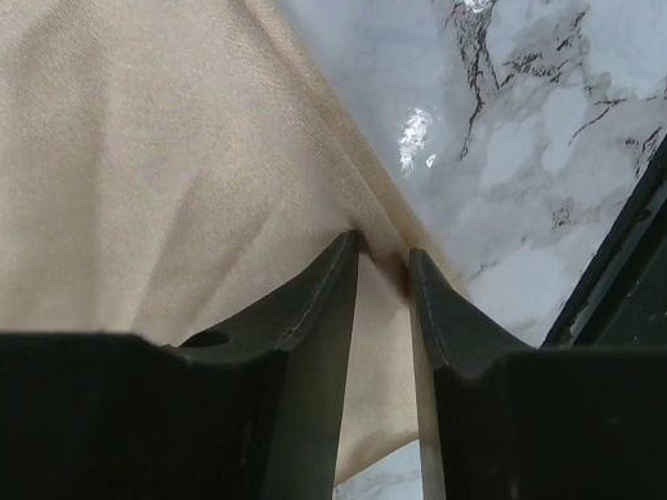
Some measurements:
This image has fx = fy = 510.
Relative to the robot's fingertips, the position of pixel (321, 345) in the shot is lower.
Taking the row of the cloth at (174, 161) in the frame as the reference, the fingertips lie below it.
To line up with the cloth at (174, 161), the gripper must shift left.
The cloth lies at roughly 14.1cm from the camera.
